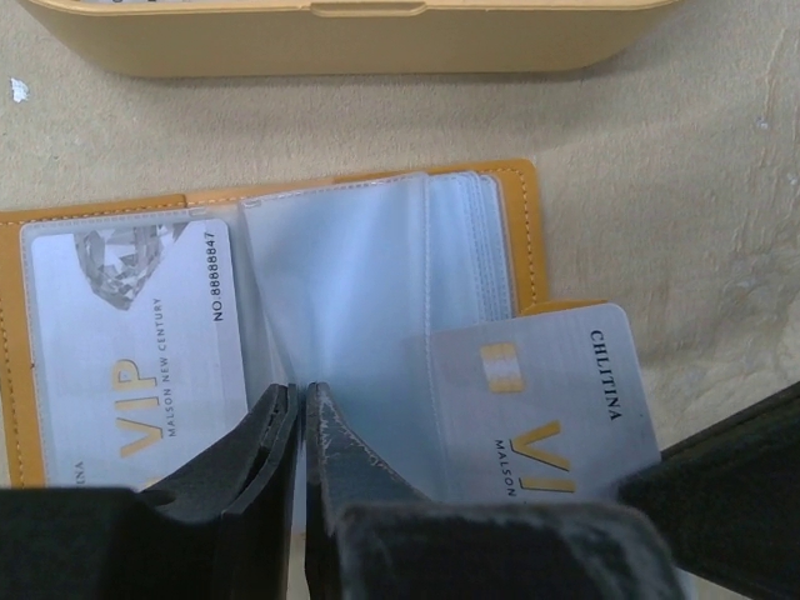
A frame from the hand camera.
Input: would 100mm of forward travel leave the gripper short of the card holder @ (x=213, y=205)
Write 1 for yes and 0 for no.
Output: 0
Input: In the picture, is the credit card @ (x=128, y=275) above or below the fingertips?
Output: Above
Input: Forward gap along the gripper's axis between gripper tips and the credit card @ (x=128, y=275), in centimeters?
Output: 2.4cm
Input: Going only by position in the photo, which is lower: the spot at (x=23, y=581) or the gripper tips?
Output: The spot at (x=23, y=581)
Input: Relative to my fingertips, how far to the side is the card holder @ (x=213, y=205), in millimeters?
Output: Left by 26mm
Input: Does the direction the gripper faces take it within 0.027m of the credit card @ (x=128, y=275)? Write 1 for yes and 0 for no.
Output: 0
